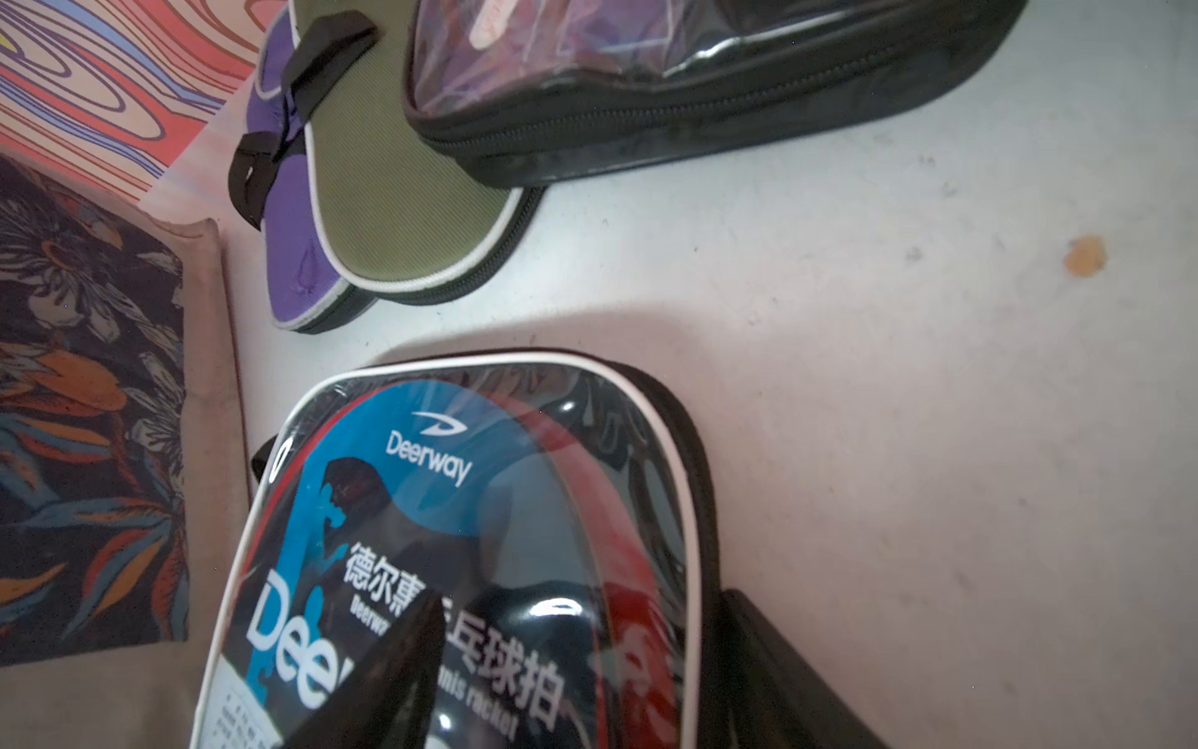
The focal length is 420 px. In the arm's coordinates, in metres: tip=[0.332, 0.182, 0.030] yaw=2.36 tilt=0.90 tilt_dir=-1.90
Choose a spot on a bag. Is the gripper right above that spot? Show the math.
Bag: pixel (555, 89)
Going straight down, the gripper lands at: (581, 614)
Offset right in the image ~ 0.007 m, ignoring height (the point only appears left of the landing spot because of the viewpoint)
Offset up in the image ~ 0.117 m
Image right, in the arm's axes = (cos(yaw), sin(yaw)) = (cos(2.36), sin(2.36)) = (-0.710, 0.704)
Image up, in the arm's axes = (-sin(yaw), cos(yaw)) = (-0.704, -0.710)
Move = offset right * image right + offset up * image up = 0.007 * (-0.710, 0.704) + 0.117 * (-0.704, -0.710) = (-0.087, -0.078) m
Goal = tip + move = (0.332, 0.182) + (-0.087, -0.078) = (0.245, 0.104) m
Length of the move = sqrt((-0.087)**2 + (-0.078)**2) = 0.117 m
Lined up (within 0.02 m)? 0.117 >= 0.02, so no
